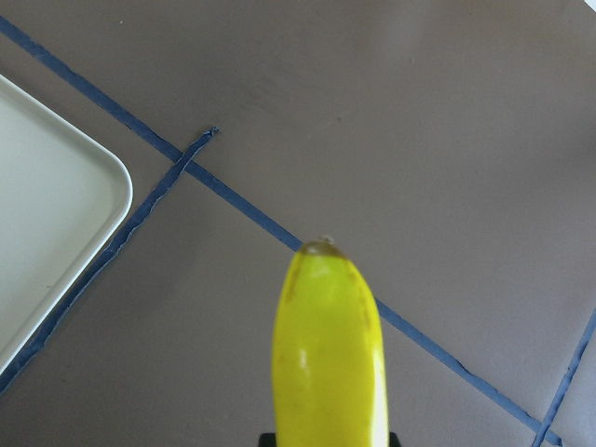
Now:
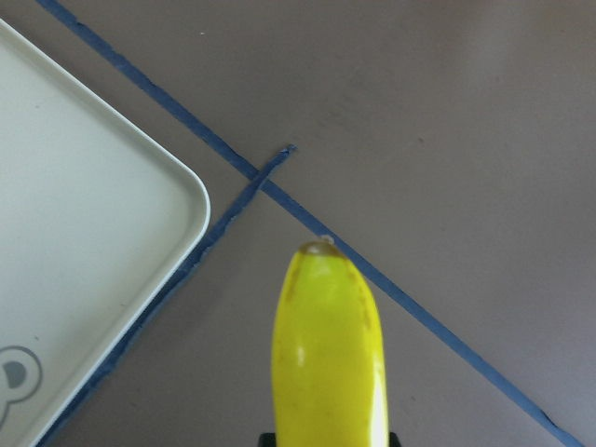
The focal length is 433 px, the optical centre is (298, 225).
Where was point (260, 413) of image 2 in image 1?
[114, 336]
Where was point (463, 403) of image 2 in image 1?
hidden
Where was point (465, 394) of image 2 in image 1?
hidden
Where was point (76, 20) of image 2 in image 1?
out of view
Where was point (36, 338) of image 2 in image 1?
out of view
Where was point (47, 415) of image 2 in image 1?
out of view
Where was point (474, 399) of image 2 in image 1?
hidden
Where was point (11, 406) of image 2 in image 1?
out of view
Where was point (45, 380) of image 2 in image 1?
out of view
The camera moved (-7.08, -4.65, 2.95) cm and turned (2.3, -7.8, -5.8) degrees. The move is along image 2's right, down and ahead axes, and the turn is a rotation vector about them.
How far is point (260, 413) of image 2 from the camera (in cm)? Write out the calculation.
Match in image 1: (114, 336)
Lens distortion: small
With the camera's turn undone = (114, 336) rotated by (-2.3, 7.8, 5.8) degrees = (168, 333)
Disparity in x = 168 − 260 = -92 px
Pixels from centre = 168 − 298 = -130 px
Depth = (focal length × move right − pixels from centre × move ahead) / disparity = (433 × (-7.08) − (-130) × 2.95) / (-92) = (-3065.64 − (-383.5)) / (-92) = -2682.14 / (-92) = 29.2 cm
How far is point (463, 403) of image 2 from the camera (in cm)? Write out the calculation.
Match in image 1: hidden, so can't triangulate
Depth ≈ 31.4 cm
